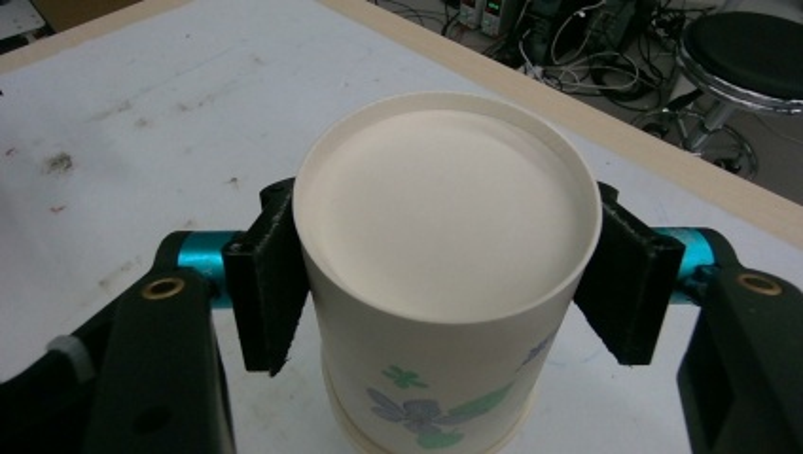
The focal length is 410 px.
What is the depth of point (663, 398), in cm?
24.5
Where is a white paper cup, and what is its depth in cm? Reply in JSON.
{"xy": [447, 210], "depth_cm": 8.7}
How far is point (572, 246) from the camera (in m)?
0.082
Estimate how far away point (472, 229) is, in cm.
8.5
